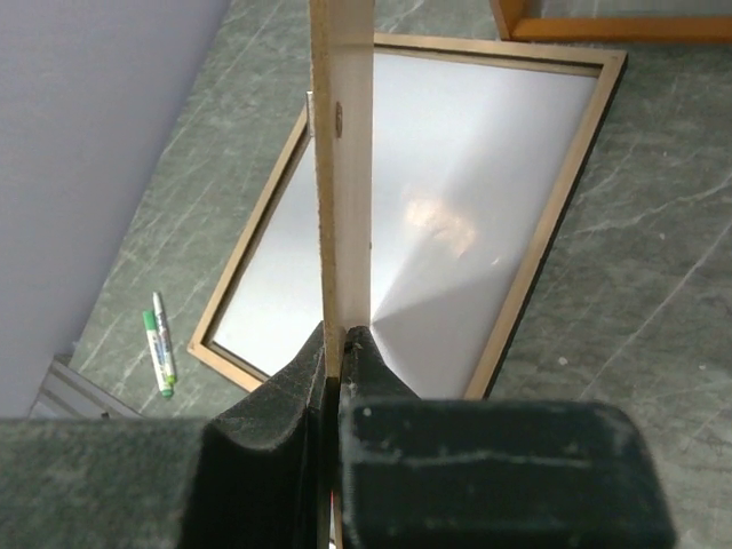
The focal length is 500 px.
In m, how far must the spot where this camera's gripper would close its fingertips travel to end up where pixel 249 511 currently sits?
0.102

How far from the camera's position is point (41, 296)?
67.3 centimetres

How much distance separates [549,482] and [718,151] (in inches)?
18.97

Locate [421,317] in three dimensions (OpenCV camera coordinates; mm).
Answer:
(54, 41, 482)

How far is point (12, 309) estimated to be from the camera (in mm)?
645

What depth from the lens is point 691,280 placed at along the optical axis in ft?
1.276

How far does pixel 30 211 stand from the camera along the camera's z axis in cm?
63.3

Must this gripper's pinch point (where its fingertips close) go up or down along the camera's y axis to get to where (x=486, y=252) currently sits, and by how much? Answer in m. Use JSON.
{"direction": "up", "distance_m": 0.039}

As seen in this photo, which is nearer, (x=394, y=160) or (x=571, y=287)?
(x=571, y=287)

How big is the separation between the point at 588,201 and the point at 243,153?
0.437 metres

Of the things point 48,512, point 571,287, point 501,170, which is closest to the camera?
point 48,512

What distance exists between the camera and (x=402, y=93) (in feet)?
1.876

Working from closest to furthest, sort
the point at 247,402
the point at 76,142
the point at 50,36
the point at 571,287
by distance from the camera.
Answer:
1. the point at 247,402
2. the point at 571,287
3. the point at 50,36
4. the point at 76,142

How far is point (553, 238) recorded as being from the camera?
0.443m

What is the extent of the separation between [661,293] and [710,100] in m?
0.176

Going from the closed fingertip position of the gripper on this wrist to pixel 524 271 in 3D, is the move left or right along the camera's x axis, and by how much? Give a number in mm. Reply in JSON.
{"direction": "right", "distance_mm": 146}

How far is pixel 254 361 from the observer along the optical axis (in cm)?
55.5

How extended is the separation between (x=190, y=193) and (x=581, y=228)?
0.508 meters

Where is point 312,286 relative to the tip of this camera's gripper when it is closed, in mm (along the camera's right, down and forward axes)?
(-53, -5, 401)

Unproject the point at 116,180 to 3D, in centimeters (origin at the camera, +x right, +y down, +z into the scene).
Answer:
(-36.4, -13.7, 71.6)

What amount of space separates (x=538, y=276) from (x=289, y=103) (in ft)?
1.311

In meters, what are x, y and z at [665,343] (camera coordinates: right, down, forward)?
(0.233, 0.054, 0.384)

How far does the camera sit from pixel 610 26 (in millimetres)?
465

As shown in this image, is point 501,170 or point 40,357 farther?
point 40,357

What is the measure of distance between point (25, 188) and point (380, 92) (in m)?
0.462

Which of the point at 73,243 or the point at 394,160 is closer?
the point at 394,160

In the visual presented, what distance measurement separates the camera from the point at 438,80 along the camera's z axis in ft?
1.813
